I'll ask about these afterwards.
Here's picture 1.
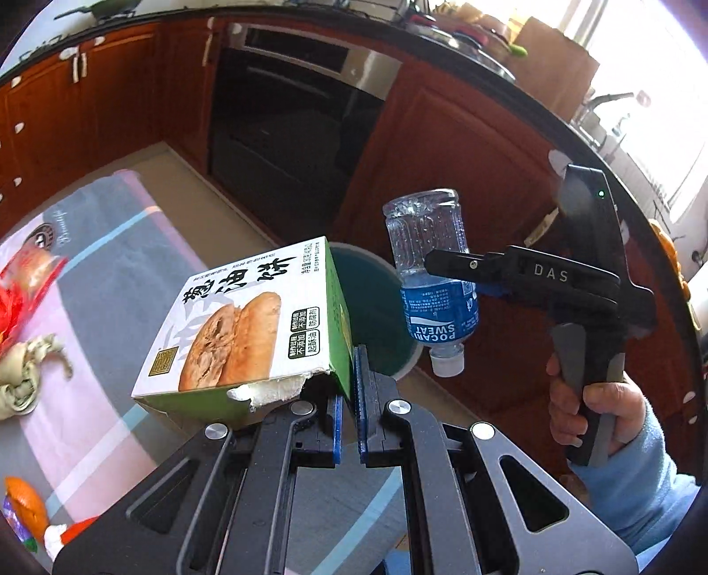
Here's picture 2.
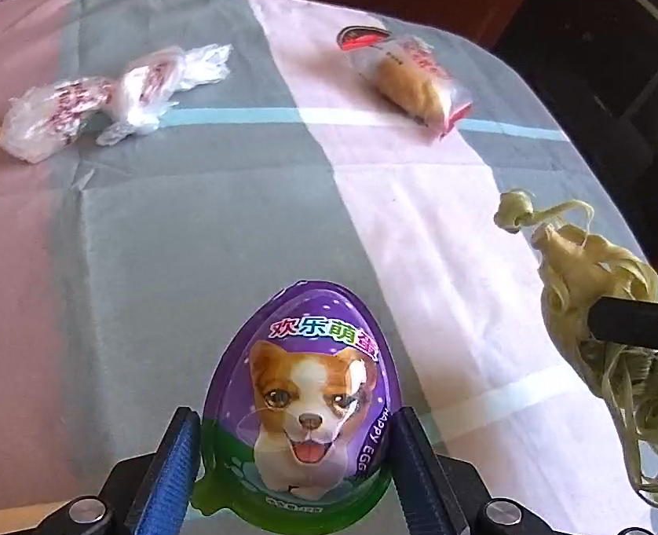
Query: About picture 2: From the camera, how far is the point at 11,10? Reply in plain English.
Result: It's 285 mm away.
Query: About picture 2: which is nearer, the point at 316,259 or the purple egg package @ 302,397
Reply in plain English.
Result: Pretty sure it's the purple egg package @ 302,397.
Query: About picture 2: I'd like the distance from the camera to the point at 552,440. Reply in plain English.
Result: 232 mm or so.
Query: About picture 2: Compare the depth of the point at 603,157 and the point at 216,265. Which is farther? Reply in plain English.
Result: Probably the point at 603,157.
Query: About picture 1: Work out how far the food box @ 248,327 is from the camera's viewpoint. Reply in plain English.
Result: 101 mm from the camera.
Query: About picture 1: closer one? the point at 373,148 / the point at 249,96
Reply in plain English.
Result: The point at 373,148 sits closer.
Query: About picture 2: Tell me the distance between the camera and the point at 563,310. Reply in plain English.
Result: 189 mm from the camera.
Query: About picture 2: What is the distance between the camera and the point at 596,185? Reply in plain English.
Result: The depth is 406 mm.
